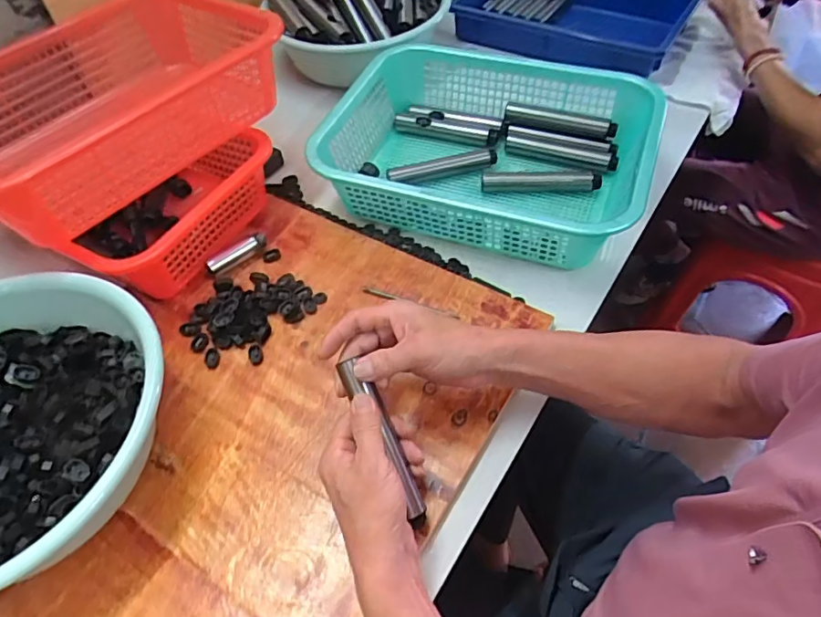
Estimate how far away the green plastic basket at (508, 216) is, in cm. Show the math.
Edge pixels: (310, 135), (646, 205)
Real size ~ 44.2 cm
Size in the image = sqrt((646 - 310)**2 + (205 - 135)**2) = 343 px
Focal length ~ 550 px
Distance = focal length * real size / size in the image = 550 * 44.2 / 343 = 70.9 cm
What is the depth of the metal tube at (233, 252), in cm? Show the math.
Edge pixels: (208, 271), (265, 238)
Real size ~ 8.0 cm
Size in the image = sqrt((265 - 208)**2 + (271 - 238)**2) = 66 px
Distance = focal length * real size / size in the image = 550 * 8.0 / 66 = 66.7 cm
